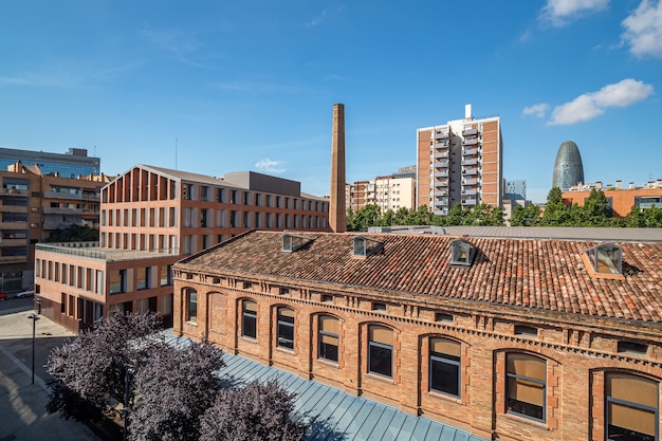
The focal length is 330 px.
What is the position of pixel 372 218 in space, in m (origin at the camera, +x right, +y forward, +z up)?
(9.41, 74.25, 0.48)

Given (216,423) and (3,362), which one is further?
(3,362)

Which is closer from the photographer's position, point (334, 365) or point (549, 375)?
point (549, 375)

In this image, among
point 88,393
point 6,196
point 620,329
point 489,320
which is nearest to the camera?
point 620,329

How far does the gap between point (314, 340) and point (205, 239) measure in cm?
3184

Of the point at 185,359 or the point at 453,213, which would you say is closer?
the point at 185,359

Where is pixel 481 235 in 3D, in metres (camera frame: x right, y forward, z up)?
(12.88, 28.17, -1.27)

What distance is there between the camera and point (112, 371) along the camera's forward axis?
15477 millimetres

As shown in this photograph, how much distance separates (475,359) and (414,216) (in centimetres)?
5955

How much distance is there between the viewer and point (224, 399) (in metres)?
11.6

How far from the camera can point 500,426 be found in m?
11.5

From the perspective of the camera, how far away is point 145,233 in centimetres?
4159

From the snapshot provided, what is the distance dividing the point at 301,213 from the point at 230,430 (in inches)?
2083

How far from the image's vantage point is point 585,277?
12.1m

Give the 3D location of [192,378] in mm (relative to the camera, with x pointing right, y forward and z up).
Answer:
(-5373, 12836, -6135)

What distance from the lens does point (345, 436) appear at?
12.1 m

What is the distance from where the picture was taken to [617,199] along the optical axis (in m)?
67.6

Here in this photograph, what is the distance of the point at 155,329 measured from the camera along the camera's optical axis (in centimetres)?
1909

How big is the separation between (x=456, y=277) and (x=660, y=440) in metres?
7.20

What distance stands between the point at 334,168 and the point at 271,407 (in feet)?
131

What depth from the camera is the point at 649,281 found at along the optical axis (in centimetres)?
1124

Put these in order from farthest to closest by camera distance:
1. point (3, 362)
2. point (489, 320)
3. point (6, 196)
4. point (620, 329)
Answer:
point (6, 196), point (3, 362), point (489, 320), point (620, 329)

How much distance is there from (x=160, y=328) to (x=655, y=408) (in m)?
23.5
